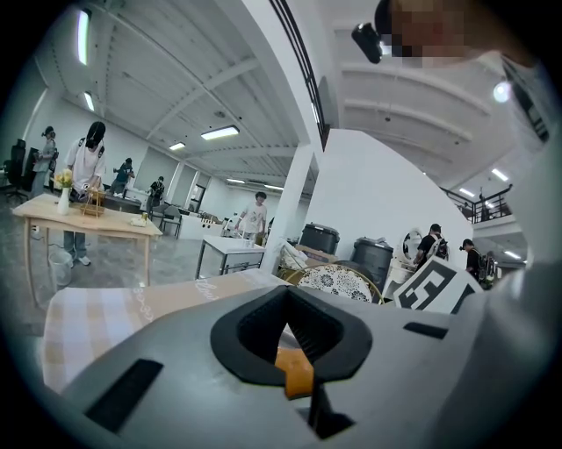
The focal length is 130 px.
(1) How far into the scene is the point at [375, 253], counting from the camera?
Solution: Roughly 1.53 m from the viewpoint.
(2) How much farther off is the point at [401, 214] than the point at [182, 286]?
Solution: 1.81 m farther.
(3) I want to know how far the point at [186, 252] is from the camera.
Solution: Roughly 2.53 m from the viewpoint.
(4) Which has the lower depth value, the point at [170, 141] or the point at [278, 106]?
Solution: The point at [278, 106], it seems.
